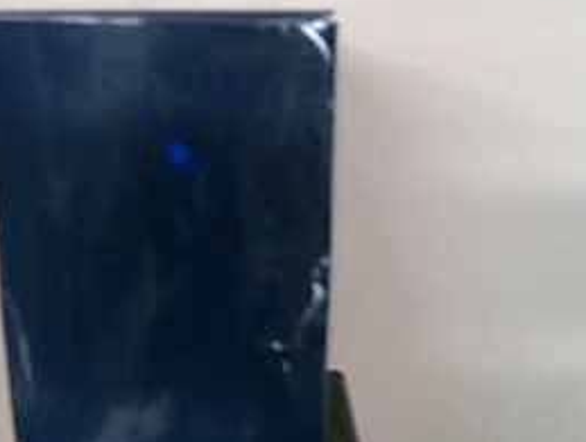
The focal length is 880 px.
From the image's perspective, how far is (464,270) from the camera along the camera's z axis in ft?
0.717

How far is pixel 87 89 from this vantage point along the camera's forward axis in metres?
0.101

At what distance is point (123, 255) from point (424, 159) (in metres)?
0.119

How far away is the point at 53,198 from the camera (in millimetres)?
106

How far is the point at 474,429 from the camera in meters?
0.227

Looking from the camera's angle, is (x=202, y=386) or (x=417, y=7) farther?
(x=417, y=7)

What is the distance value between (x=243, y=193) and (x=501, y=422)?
0.473 ft

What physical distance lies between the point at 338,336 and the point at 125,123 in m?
0.129

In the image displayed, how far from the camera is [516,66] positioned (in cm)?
20.9

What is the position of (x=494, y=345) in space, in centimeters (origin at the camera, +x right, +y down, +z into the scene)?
(4.9, 3.0, 22.2)

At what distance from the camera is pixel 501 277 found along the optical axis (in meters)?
0.219

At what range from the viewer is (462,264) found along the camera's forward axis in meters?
0.218

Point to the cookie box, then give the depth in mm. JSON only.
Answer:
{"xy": [157, 270], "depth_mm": 109}

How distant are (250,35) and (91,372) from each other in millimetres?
47

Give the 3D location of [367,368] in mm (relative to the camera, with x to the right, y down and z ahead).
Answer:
(18, 36, 224)

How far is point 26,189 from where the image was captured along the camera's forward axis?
105mm

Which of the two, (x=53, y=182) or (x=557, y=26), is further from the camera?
(x=557, y=26)
